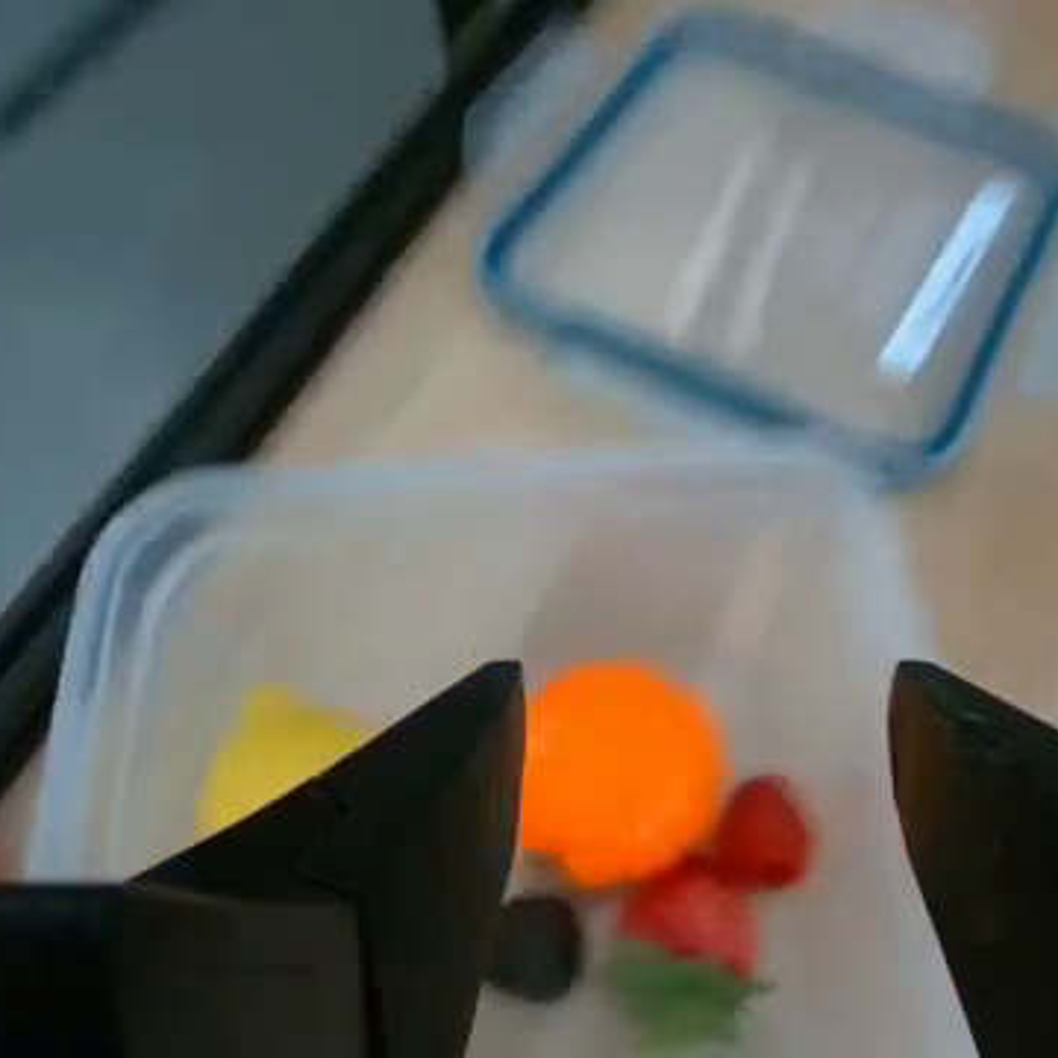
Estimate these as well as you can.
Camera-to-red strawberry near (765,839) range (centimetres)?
roughly 21.6 cm

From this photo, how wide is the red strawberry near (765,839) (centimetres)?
roughly 2.1 cm

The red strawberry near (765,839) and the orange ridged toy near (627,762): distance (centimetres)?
roughly 3.8 cm

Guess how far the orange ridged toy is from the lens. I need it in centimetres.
roughly 20.8 cm

